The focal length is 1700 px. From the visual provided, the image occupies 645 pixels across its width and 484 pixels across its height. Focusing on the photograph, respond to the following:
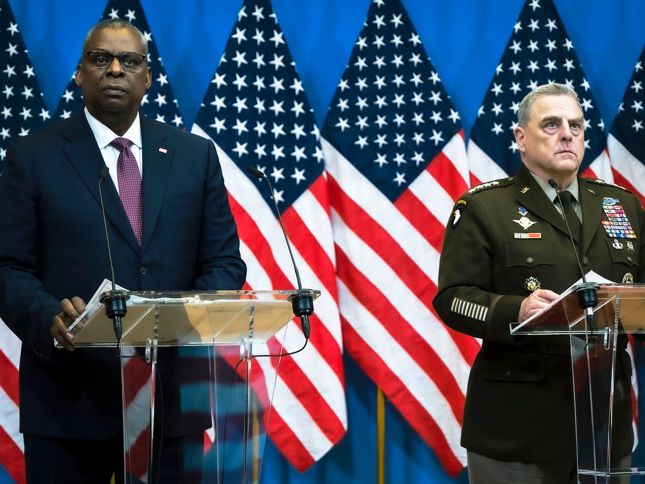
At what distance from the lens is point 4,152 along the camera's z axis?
746 centimetres

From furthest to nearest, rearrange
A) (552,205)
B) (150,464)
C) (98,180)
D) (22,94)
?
(22,94), (552,205), (98,180), (150,464)

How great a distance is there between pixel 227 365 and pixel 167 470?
23cm

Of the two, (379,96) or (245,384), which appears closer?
(245,384)

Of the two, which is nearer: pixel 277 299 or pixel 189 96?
pixel 277 299

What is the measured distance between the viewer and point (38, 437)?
153 inches

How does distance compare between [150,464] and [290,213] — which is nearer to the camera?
[150,464]

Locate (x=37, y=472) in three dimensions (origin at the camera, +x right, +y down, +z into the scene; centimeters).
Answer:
(-64, 52, 384)

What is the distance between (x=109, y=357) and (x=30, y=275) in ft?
0.94

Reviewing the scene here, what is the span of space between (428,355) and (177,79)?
1.74m

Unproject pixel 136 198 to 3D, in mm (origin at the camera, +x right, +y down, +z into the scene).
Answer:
(-456, -106, 4180)

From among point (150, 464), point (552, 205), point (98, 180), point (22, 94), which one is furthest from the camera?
point (22, 94)

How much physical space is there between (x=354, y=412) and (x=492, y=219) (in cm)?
312

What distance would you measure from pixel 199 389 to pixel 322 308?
13.2 feet

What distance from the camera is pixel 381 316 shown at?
24.4 ft

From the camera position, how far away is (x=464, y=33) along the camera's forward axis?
8322mm

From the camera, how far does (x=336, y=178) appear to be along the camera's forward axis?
299 inches

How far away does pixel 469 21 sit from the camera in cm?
835

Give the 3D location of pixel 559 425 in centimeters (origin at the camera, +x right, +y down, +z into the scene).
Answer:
(62, 48, 444)

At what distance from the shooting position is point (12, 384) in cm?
711

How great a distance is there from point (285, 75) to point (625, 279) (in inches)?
122

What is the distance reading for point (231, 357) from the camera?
3.27 meters

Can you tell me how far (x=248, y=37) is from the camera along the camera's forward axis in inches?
298
